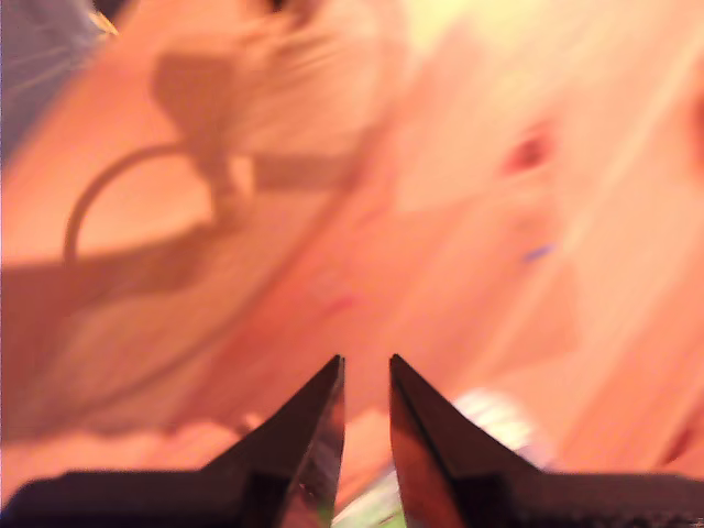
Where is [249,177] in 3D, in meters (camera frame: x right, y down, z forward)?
(-0.038, -0.031, 0.171)

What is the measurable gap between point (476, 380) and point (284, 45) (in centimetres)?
14.2

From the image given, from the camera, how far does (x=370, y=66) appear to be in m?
0.178

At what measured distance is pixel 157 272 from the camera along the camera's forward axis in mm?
167

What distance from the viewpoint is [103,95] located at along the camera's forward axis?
159mm

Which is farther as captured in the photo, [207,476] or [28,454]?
[28,454]

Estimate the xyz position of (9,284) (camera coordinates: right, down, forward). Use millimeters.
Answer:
(-110, 6, 158)

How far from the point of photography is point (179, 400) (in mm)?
172

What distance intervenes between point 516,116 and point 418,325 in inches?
3.48

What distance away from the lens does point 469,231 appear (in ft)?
0.627

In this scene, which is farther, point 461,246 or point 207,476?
point 461,246

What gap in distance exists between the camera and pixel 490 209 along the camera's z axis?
19.2cm

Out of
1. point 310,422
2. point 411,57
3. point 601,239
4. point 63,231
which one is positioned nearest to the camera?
point 310,422

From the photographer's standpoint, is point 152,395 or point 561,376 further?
point 561,376

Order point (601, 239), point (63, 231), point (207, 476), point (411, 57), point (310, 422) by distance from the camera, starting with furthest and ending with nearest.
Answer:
point (601, 239), point (411, 57), point (63, 231), point (310, 422), point (207, 476)

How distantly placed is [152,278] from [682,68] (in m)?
0.224

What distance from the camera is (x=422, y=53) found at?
18.1 cm

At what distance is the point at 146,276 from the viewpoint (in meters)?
0.167

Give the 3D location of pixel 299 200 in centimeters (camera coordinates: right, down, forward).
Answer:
(-2.1, -2.3, 17.6)

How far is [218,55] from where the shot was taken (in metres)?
0.166

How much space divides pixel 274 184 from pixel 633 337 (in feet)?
0.528

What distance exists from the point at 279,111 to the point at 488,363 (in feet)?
0.405

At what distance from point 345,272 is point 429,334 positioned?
41 mm
